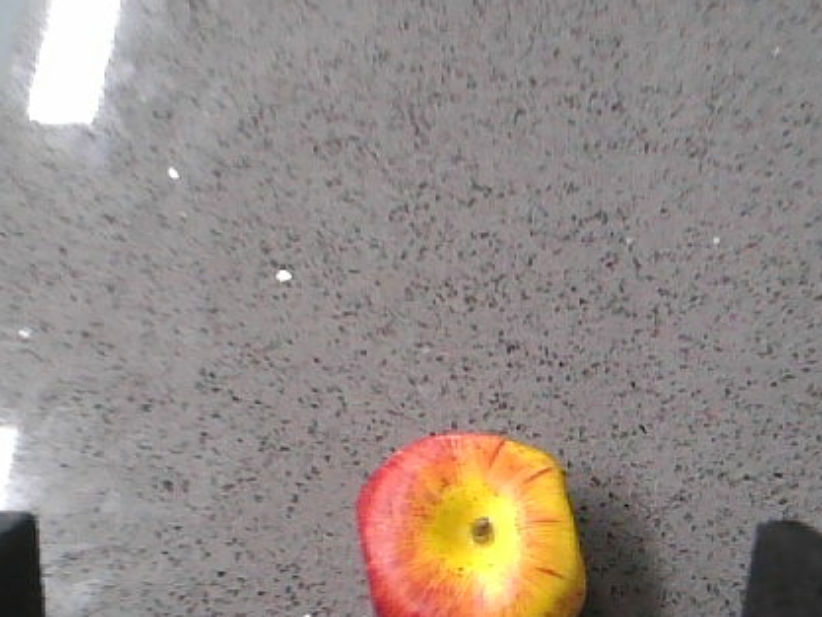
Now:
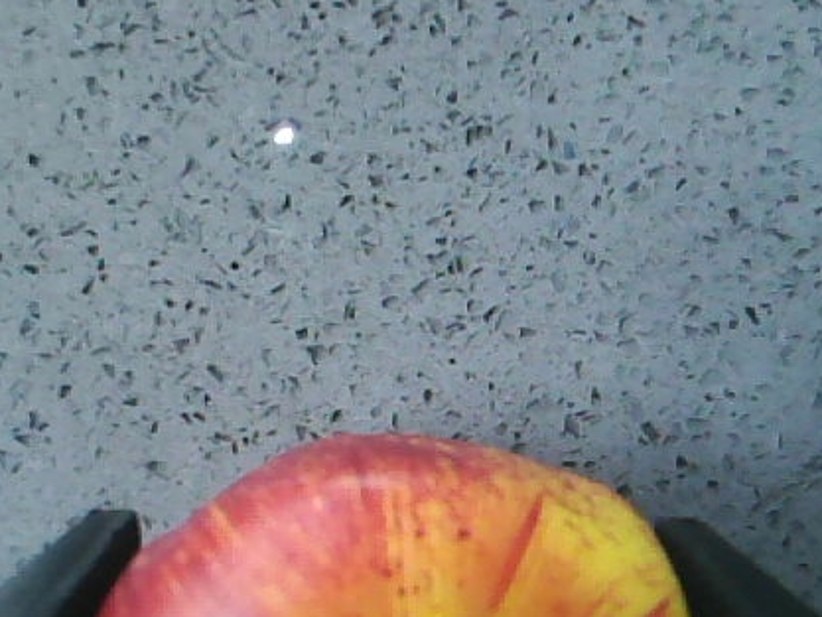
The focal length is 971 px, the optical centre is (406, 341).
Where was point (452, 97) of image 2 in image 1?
[500, 332]
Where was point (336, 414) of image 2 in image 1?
hidden
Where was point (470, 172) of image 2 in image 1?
[509, 363]
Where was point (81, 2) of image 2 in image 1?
[341, 295]
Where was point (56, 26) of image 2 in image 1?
[331, 305]
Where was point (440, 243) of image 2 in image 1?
[495, 393]
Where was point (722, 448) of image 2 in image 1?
[629, 487]
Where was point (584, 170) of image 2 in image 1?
[561, 363]
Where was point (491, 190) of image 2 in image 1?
[519, 371]
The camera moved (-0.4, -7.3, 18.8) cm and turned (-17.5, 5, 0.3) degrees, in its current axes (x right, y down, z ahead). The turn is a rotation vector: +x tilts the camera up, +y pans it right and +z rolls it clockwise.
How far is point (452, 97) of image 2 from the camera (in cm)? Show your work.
Same point in image 1: (500, 332)
Lens distortion: small
With the camera's turn undone = (500, 332) rotated by (17.5, -5, -0.3) degrees = (416, 25)
Parallax in y = 25 - 97 = -72 px
Pixels from centre = 25 - 341 = -316 px
Depth = (focal length * move down - pixels from centre * move ahead) / parallax = (971 * (-7.3) - (-316) * 18.8) / (-72) = (-7088.3 - (-5940.8)) / (-72) = -1147.5 / (-72) = 15.9 cm
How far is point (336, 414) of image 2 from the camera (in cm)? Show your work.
Same point in image 1: hidden, so can't triangulate
Depth by eye: about 15.4 cm
